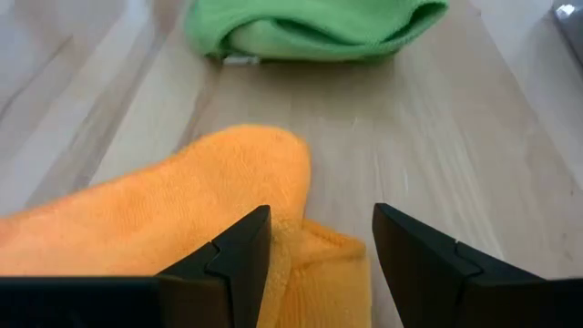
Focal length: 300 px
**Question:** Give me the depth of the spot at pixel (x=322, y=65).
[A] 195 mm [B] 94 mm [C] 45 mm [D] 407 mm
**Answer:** [A]

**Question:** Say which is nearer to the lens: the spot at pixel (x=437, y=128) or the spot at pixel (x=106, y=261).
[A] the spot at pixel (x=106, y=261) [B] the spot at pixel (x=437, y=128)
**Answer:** [A]

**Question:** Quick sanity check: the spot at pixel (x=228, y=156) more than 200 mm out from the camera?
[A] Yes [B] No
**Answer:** [B]

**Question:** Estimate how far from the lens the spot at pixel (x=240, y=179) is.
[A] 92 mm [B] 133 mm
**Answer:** [B]

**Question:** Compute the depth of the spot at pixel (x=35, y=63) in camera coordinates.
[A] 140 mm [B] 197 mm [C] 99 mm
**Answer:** [B]

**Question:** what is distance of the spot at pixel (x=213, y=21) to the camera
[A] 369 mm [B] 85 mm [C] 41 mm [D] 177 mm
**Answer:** [D]

